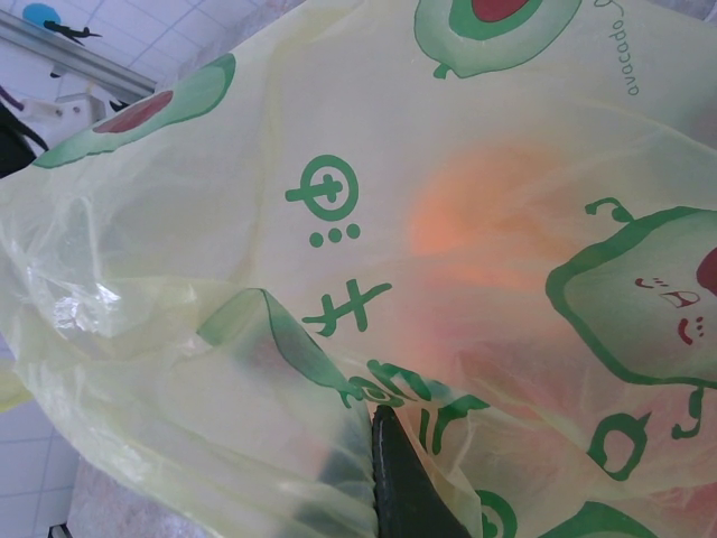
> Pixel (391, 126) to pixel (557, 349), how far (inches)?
5.0 inches
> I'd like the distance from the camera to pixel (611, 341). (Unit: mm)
182 millimeters
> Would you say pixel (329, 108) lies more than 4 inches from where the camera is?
Yep
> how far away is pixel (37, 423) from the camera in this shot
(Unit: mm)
669 millimeters
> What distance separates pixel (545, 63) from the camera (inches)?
7.9 inches
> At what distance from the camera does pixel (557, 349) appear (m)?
0.191 meters
